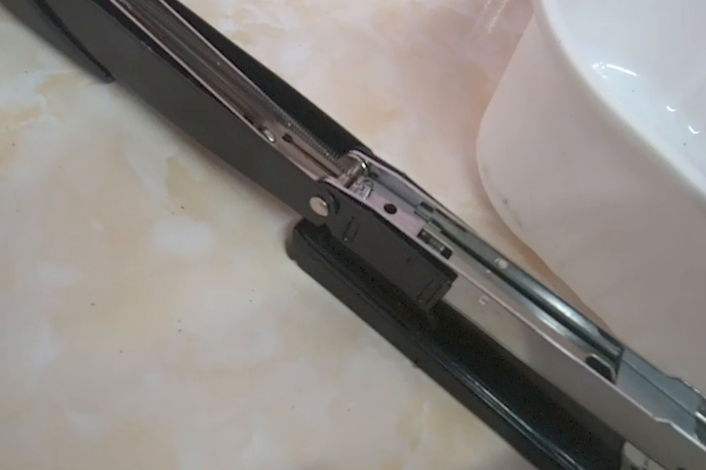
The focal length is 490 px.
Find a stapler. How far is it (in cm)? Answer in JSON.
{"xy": [612, 427], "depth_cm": 13.5}
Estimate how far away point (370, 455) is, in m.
0.133
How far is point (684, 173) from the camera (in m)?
0.119
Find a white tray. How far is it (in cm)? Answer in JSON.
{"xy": [699, 120], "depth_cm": 24.3}
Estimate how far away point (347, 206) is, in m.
0.132
